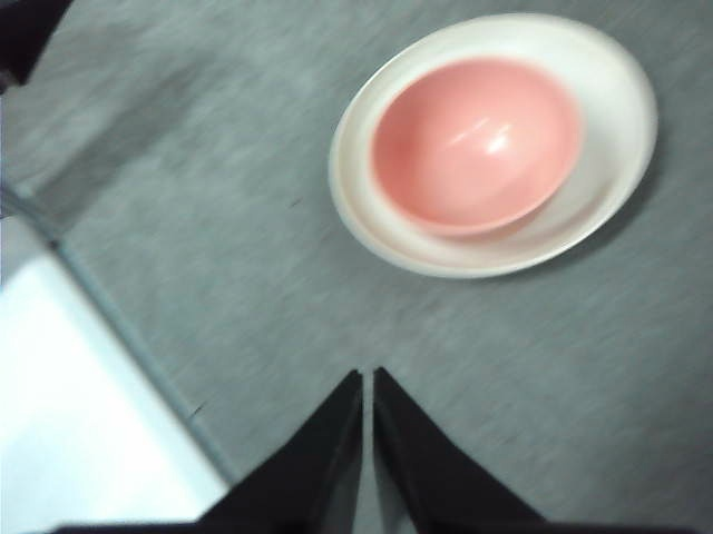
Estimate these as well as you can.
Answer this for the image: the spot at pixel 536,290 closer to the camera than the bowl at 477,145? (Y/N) Y
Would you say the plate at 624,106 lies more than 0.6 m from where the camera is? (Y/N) N
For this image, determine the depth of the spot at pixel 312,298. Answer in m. 0.34 m
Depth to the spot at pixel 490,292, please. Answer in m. 0.31 m
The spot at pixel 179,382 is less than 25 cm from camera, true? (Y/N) N
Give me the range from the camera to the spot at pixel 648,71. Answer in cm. 34 cm
